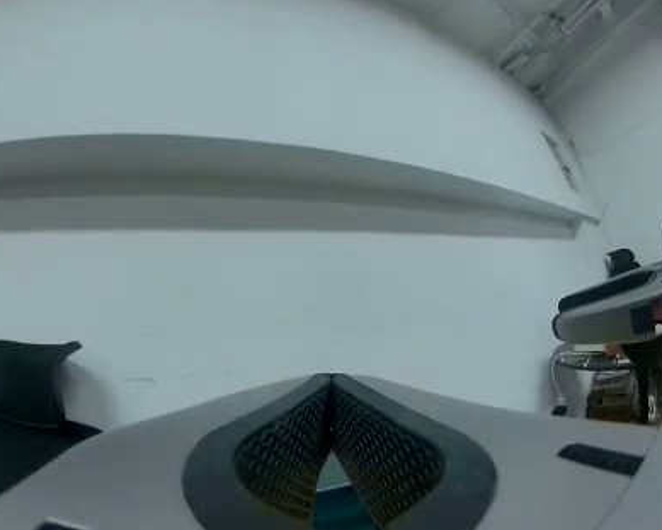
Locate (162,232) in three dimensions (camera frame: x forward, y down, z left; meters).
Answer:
(0.568, -0.076, 0.419)

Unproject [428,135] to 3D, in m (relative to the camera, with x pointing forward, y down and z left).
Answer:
(0.829, -0.466, -0.354)

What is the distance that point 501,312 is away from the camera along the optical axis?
949 millimetres

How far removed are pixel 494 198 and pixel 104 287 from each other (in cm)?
144.5

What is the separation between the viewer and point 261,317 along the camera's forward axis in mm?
607

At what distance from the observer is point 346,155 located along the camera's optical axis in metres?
0.654

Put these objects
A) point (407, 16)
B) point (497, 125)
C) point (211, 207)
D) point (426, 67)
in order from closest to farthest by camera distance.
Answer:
point (211, 207)
point (426, 67)
point (497, 125)
point (407, 16)

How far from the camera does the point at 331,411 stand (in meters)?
0.105

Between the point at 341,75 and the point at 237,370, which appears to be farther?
the point at 341,75

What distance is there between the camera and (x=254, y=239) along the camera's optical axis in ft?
2.151

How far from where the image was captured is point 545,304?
3.698ft

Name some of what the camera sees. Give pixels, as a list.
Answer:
- box (342, 518)

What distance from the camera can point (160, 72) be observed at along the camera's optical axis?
0.495 m

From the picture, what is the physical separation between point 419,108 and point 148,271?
41.85 inches

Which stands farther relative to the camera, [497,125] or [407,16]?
[407,16]

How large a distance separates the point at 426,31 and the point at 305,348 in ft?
6.940

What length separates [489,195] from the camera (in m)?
1.009

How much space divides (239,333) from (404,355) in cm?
46.2
